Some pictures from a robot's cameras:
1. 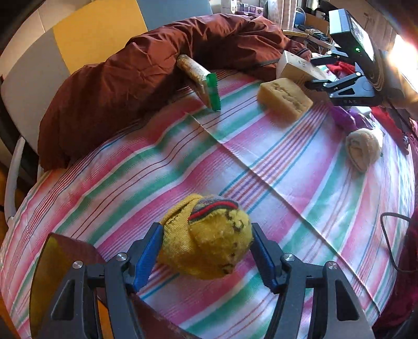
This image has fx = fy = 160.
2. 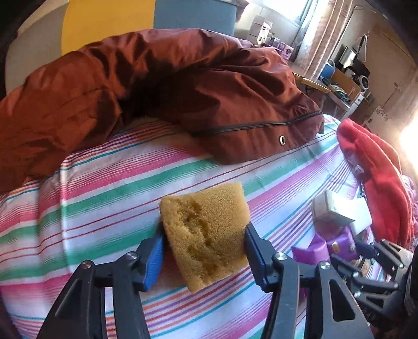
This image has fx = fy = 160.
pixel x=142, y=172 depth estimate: 14.8 cm
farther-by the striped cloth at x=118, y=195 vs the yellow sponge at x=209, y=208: 2.7 cm
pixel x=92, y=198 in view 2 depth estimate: 12.2 cm
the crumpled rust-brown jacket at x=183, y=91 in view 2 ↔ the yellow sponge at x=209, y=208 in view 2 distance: 13.7 cm
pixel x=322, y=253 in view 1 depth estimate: 11.4 cm
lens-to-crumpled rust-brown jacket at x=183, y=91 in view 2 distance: 16.1 cm
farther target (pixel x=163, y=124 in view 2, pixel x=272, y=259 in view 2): pixel x=163, y=124 in view 2
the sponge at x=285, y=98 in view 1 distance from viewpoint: 17.5 cm
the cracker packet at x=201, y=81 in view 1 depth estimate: 15.5 cm
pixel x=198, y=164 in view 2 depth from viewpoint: 16.8 cm
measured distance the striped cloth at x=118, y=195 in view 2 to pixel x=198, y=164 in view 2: 8.7 cm
